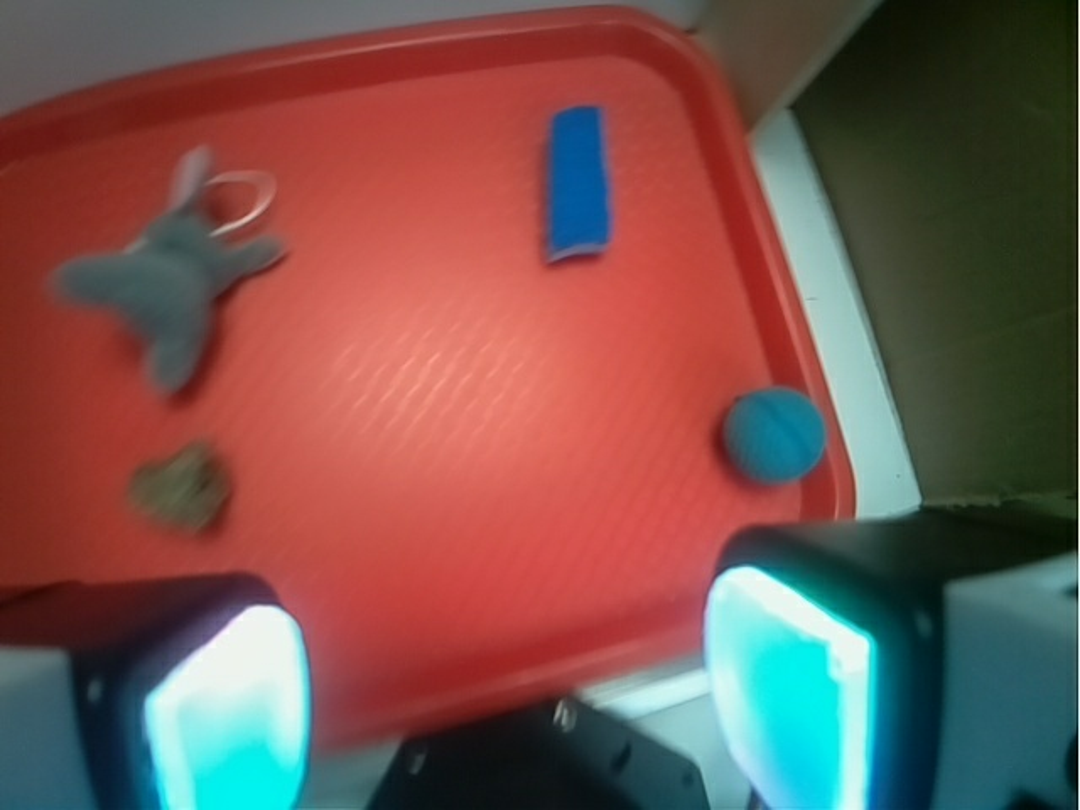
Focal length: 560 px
Prompt: I'd like the distance from the camera to the teal ball at pixel (x=777, y=432).
Response: 0.225 m

Prompt: With the gripper opened to 0.04 m, will the blue sponge at pixel (x=577, y=184) fit between the fingers?
Response: Yes

Prompt: What's the depth to the grey plush toy at pixel (x=169, y=287)?
Response: 0.202 m

Prompt: Find the distance between the blue sponge at pixel (x=577, y=184) and the camera.
Response: 0.245 m

